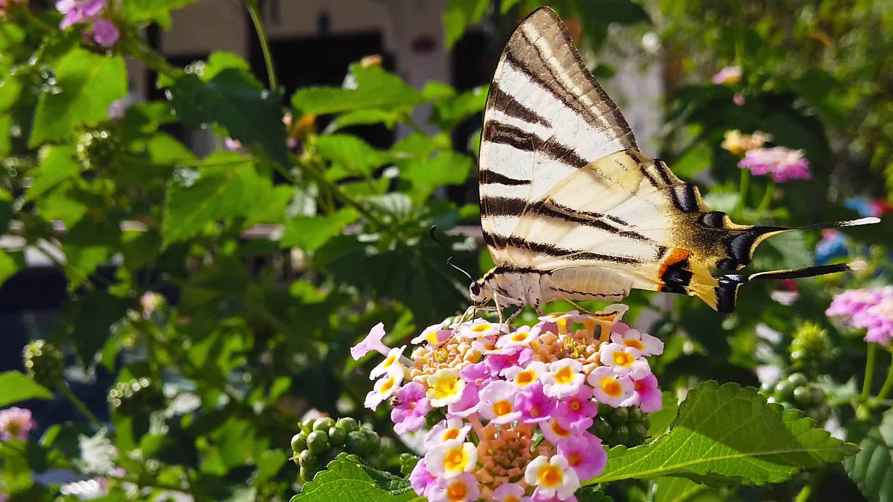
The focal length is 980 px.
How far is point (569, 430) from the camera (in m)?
0.140
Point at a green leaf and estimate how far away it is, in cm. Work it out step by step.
Location: (729, 443)
Endpoints: (609, 451), (853, 445)
Size in the image = √((853 − 609)² + (451 − 445)²) = 244 px
True size ≈ 3.6 cm
Depth = focal length × true size ÷ size in the image = 980 × 3.6 ÷ 244 = 14.5 cm
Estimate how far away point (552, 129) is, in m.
0.179
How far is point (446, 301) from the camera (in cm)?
21.5
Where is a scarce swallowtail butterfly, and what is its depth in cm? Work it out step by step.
Location: (591, 193)
Endpoints: (488, 103), (730, 311)
Size in the image = √((730 − 488)² + (311 − 103)²) = 319 px
True size ≈ 6.0 cm
Depth = focal length × true size ÷ size in the image = 980 × 6.0 ÷ 319 = 18.4 cm
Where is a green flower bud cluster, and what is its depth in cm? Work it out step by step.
Location: (336, 443)
Endpoints: (291, 445), (392, 442)
Size in the image = √((392 − 291)² + (445 − 442)²) = 101 px
True size ≈ 1.7 cm
Depth = focal length × true size ÷ size in the image = 980 × 1.7 ÷ 101 = 16.5 cm
